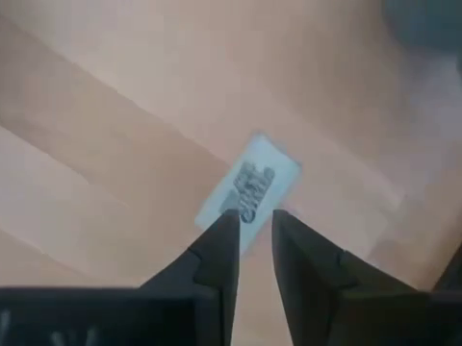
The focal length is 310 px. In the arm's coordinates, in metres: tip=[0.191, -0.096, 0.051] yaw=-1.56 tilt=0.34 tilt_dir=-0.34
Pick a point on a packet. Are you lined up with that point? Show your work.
Packet: at (246, 182)
Where the gripper would land: (228, 201)
Error right in the image: about 0.011 m
Error up in the image: about 0.011 m
Image right, in the arm's axes = (cos(yaw), sin(yaw)) = (cos(-1.56), sin(-1.56)) = (0.011, -1.000)
Image up, in the arm's axes = (-sin(yaw), cos(yaw)) = (1.000, 0.011)
Move = error right * image right + error up * image up = 0.011 * (0.011, -1.000) + 0.011 * (1.000, 0.011) = (0.011, -0.011) m
Goal = tip + move = (0.191, -0.096) + (0.011, -0.011) = (0.202, -0.107) m
Distance to move = sqrt(0.011^2 + (-0.011)^2) = 0.016 m
Lined up (within 0.02 m)? 0.016 < 0.02, so yes
